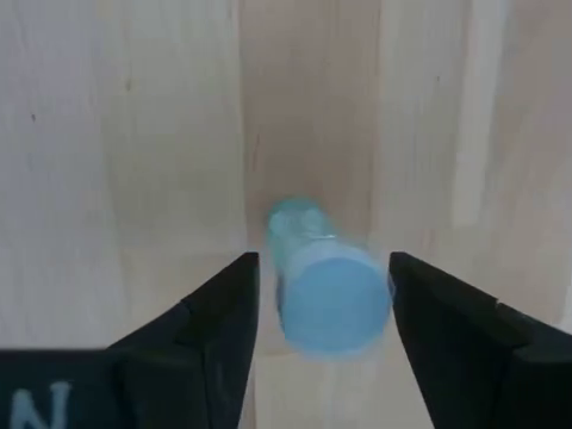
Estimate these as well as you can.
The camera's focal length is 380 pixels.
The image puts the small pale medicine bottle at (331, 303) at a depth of 4 inches.
